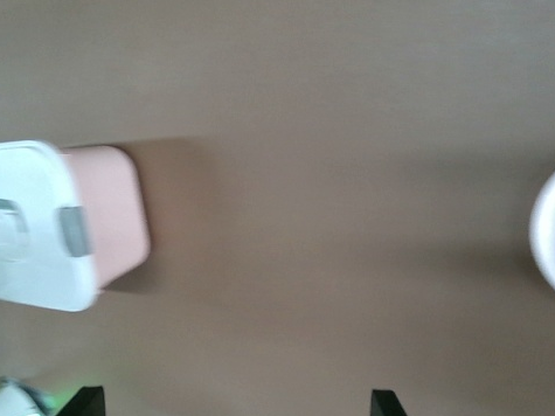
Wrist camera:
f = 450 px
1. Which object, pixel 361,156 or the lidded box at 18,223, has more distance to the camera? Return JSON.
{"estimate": "lidded box at 18,223"}
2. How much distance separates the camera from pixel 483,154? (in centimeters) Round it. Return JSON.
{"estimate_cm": 47}
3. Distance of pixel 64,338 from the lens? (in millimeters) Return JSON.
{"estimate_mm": 915}
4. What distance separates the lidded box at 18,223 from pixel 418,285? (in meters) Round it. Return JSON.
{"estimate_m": 0.55}
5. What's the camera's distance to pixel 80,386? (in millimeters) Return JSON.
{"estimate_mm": 932}
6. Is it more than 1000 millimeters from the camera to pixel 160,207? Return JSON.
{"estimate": false}
